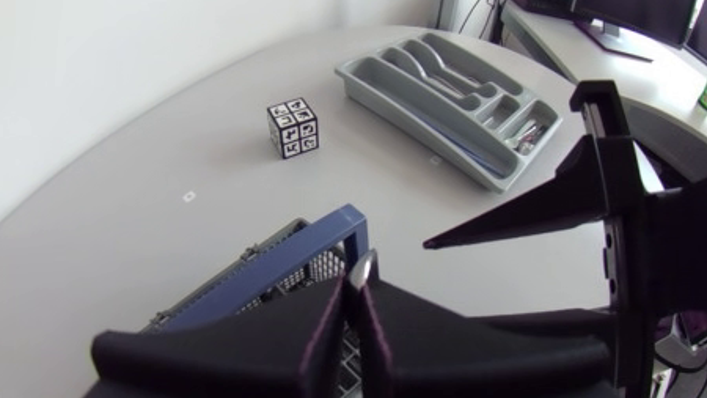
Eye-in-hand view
<question>Has the spot at [360, 128] got more than 25 cm of space between it and the camera? Write 1 for yes and 0 for no.</question>
<answer>1</answer>
<question>Has the small marker cube @ [293, 126] got more than 90 cm of space between it and the camera? Write 1 for yes and 0 for no.</question>
<answer>0</answer>
<question>Has the grey tray @ [454, 85] got more than 200 cm of space between it and the camera? Write 1 for yes and 0 for no.</question>
<answer>0</answer>
<question>Has the spot at [358, 40] got more than 100 cm of space between it and the camera? Write 1 for yes and 0 for no.</question>
<answer>0</answer>
